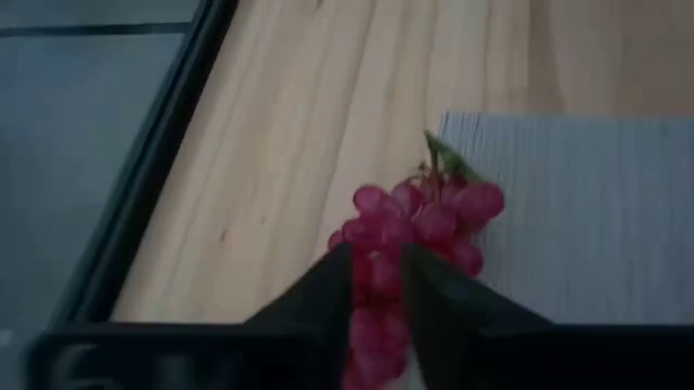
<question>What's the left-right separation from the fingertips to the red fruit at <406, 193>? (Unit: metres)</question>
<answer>right: 0.016</answer>
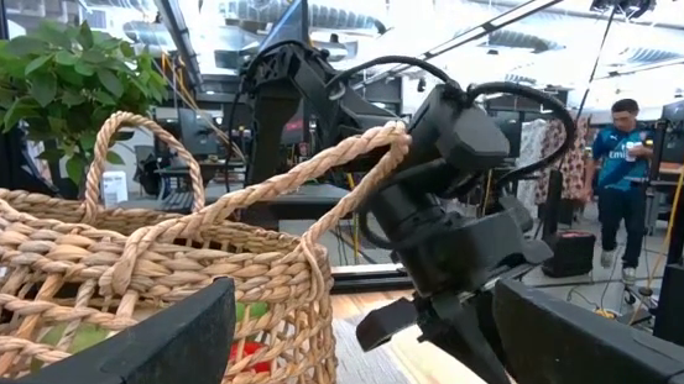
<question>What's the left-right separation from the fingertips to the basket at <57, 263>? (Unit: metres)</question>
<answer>left: 0.143</answer>
